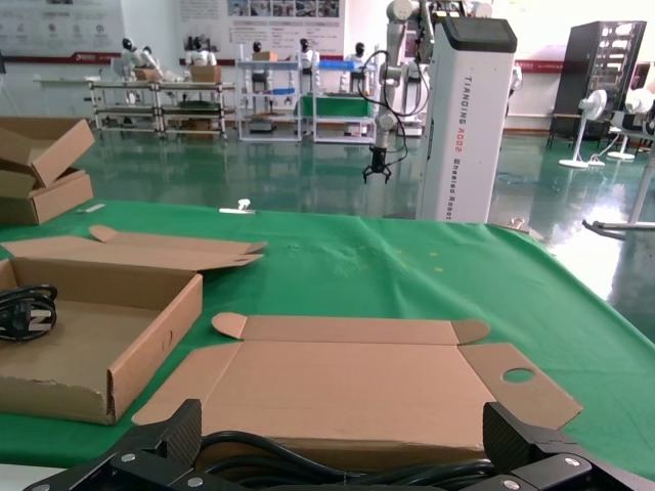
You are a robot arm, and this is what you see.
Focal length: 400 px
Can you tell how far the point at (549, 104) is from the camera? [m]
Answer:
4.68 meters
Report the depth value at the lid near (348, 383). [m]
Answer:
0.34 meters
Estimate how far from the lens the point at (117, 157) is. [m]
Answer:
3.67 meters
